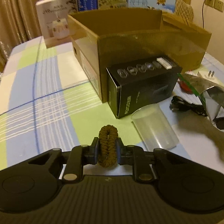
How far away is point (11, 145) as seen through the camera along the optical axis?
182 millimetres

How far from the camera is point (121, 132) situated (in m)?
0.204

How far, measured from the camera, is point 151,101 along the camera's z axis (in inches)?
8.69

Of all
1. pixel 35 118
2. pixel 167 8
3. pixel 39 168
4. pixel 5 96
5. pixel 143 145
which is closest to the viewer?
pixel 39 168

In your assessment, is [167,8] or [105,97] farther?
[167,8]

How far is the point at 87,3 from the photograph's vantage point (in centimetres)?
30.5

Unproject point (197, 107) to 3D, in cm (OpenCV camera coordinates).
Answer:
(16.9, -0.7, 21.4)

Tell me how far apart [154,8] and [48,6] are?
1.613ft

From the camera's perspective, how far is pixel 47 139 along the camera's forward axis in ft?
0.639

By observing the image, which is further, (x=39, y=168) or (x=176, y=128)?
(x=176, y=128)

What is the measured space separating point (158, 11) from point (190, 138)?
0.419m

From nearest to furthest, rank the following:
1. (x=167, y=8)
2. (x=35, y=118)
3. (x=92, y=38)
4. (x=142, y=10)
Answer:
(x=92, y=38)
(x=35, y=118)
(x=142, y=10)
(x=167, y=8)

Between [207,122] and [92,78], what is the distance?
0.830ft

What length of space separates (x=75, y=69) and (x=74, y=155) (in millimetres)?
268

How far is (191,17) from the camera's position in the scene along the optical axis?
2.203 ft

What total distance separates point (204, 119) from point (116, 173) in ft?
0.667

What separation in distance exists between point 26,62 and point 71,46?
0.165 m

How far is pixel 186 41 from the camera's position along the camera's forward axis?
0.204 meters

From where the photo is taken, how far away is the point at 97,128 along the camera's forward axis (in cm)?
20.9

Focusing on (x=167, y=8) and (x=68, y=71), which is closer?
(x=68, y=71)

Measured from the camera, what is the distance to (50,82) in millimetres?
279

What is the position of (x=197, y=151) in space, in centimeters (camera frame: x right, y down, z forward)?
(14.8, 6.8, 17.8)

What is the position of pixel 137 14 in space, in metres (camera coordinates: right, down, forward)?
(0.082, -0.306, 0.315)
